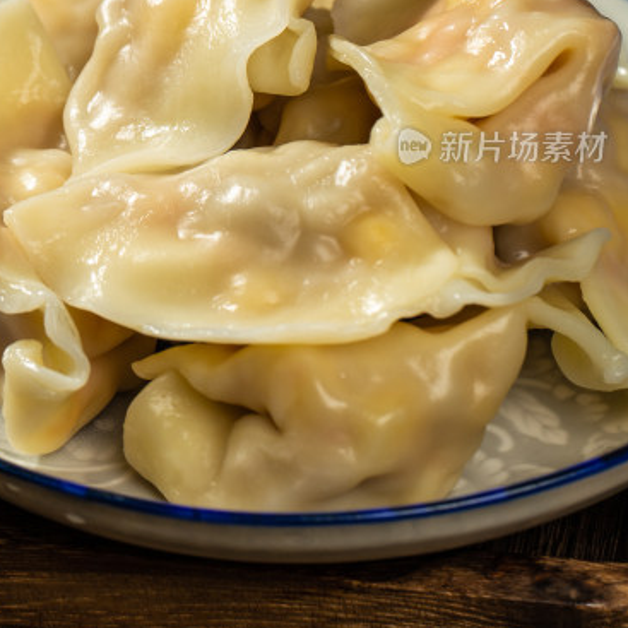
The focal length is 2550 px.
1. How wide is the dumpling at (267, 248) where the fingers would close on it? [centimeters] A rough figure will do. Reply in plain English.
The real width of the dumpling at (267, 248) is roughly 3 cm.
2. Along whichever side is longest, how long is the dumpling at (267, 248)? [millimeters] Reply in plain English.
The true length of the dumpling at (267, 248), not its pixel size, is 87 mm.
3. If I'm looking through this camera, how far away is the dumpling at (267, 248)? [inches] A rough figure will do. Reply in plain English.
In this image, the depth of the dumpling at (267, 248) is roughly 15 in.
